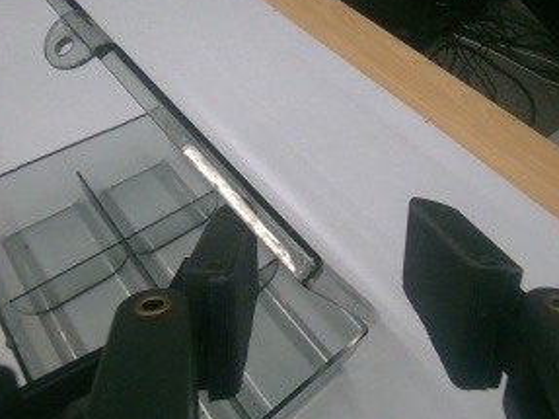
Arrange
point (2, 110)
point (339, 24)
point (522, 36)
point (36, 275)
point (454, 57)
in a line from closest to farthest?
point (36, 275) → point (2, 110) → point (339, 24) → point (454, 57) → point (522, 36)

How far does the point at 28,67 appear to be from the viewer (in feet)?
1.135

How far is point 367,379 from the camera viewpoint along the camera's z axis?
0.717ft

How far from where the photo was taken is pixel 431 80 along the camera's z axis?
0.407m

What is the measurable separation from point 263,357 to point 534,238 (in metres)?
0.197

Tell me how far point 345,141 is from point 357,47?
0.160 metres

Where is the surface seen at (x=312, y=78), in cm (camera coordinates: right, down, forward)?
(2.9, -11.2, 36.2)

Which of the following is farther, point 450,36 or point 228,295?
point 450,36

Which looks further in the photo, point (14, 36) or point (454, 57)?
point (454, 57)

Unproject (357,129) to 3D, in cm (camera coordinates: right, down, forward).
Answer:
(6.1, -6.2, 32.9)

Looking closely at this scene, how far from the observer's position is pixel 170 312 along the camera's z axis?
0.215ft

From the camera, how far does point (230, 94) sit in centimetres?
34.4

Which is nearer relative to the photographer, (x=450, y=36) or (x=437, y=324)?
(x=437, y=324)

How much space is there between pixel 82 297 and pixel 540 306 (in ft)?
0.739

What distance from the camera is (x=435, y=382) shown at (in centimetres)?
22.0

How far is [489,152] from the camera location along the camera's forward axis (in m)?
0.354

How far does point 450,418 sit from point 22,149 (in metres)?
0.313

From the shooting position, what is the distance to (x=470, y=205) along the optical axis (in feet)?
0.957

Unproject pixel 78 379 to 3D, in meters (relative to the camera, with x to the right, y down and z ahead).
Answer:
(-0.030, 0.025, 0.064)

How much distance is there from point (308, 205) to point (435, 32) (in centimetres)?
154.7

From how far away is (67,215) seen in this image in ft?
0.858

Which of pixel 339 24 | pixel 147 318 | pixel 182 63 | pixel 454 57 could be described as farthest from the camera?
pixel 454 57
